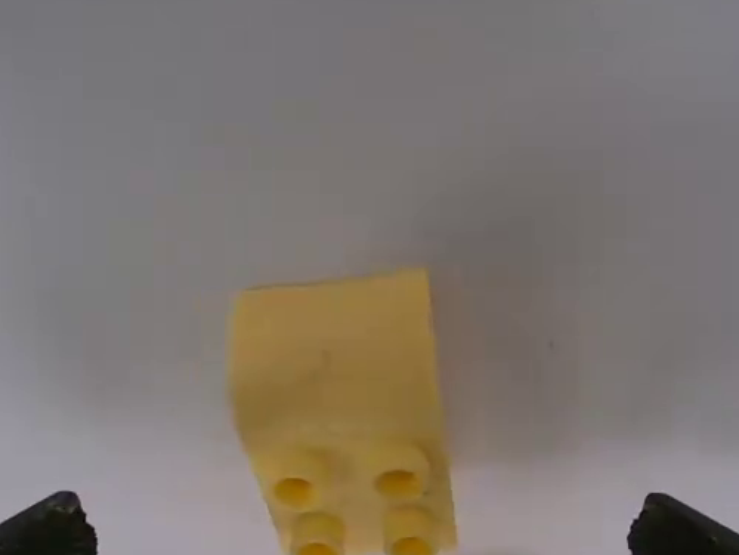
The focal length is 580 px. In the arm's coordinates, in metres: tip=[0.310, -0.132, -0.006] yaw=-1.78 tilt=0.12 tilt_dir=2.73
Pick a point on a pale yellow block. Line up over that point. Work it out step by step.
Pale yellow block: pixel (336, 378)
Where the gripper would land: (358, 509)
Gap right in the picture ≈ -0.004 m
Gap up in the picture ≈ 0.027 m
Picture right, in the arm's axes = (cos(yaw), sin(yaw)) = (cos(-1.78), sin(-1.78)) = (-0.208, -0.978)
Picture up, in the arm's axes = (-sin(yaw), cos(yaw)) = (0.978, -0.208)
Move = gap right × picture right + gap up × picture up = -0.004 × (-0.208, -0.978) + 0.027 × (0.978, -0.208) = (0.027, -0.002) m
New position = tip + move = (0.310, -0.132) + (0.027, -0.002) = (0.337, -0.134) m
Length of the move = √(0.027² + (-0.002)²) = 0.027 m
Lined up before the move (within 0.02 m)? 0.027 ≥ 0.02, so no
